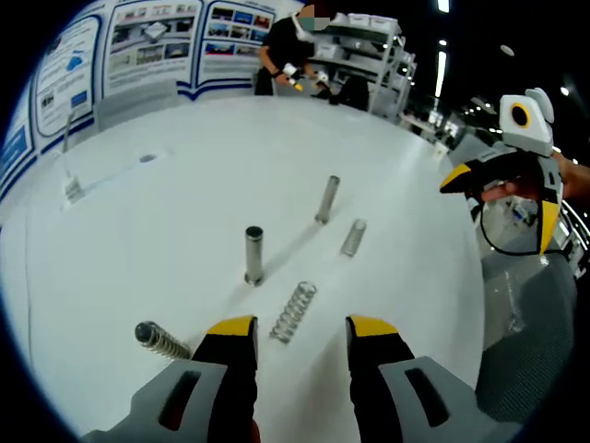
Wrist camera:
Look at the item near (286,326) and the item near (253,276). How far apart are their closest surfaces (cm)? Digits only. 2.7
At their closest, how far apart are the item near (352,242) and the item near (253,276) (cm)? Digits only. 8.7
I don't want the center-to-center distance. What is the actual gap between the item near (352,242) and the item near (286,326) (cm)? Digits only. 5.3
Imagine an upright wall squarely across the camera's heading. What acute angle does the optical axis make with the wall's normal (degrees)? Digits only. 41
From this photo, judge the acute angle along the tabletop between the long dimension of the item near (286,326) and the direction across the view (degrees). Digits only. 63
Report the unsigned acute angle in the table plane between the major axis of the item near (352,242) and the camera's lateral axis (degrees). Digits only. 60
